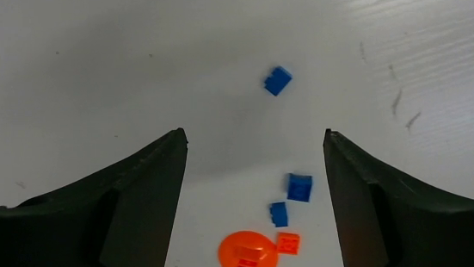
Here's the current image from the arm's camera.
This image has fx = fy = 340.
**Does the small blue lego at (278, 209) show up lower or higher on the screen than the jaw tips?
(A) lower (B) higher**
(A) lower

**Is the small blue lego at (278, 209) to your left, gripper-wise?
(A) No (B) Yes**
(A) No

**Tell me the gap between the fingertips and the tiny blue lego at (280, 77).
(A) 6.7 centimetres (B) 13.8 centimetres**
(A) 6.7 centimetres

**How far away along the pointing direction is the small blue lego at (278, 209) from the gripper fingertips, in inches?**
0.4 inches.

